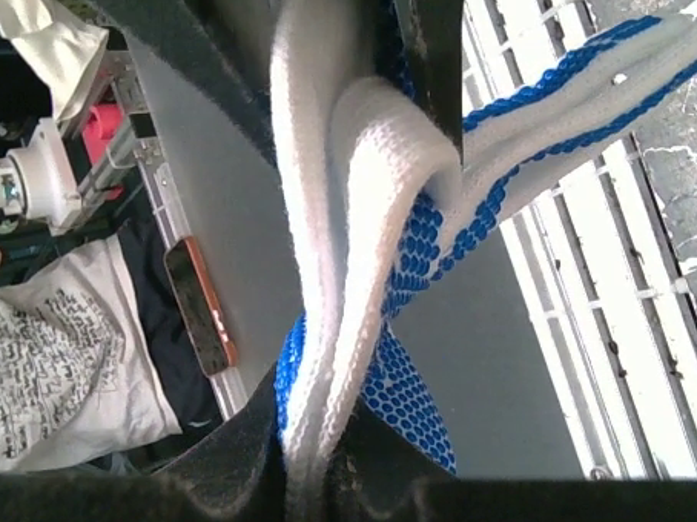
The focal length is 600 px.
Does pixel (x=372, y=180) fall at a range of less than 40 millimetres from the camera? Reply YES or NO.
=> NO.
How far is pixel (x=473, y=59) located from pixel (x=8, y=180)? Answer in a sentence.
=> They're about 786 millimetres apart.
Of the two, pixel (x=366, y=416) and pixel (x=8, y=180), which one is farther back? Answer in a sentence.
=> Pixel (x=8, y=180) is deeper.
Say which is nearer to the lens: pixel (x=246, y=79) or pixel (x=232, y=409). Answer in a sentence.
=> Pixel (x=246, y=79) is the nearer one.
From the camera's point of view, is pixel (x=473, y=59) or pixel (x=341, y=333) farther away? Answer in a sentence.
=> My answer is pixel (x=473, y=59).
How far is it from pixel (x=366, y=416) over to pixel (x=232, y=409)? Tell me briefly.
=> Looks like 668 millimetres.
Tell me the distance between pixel (x=246, y=79) and pixel (x=341, y=333). Tell me briefly.
=> Just about 42 millimetres.
